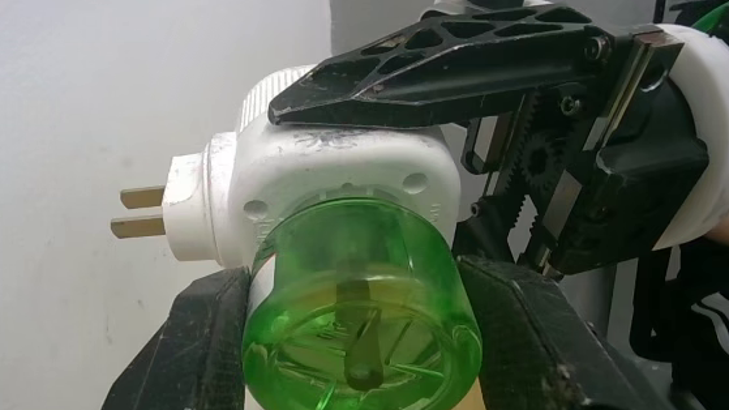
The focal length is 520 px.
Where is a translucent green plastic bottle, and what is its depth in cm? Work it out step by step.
Pixel: (363, 338)
Edges: (248, 319), (474, 319)
Size in the image = 474 - 248 = 226 px
Actual size ≈ 3.7 cm
Distance = focal length * actual size / size in the image = 520 * 3.7 / 226 = 8.5 cm
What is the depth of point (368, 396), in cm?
9.2
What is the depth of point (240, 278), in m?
0.093
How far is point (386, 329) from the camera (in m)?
0.085
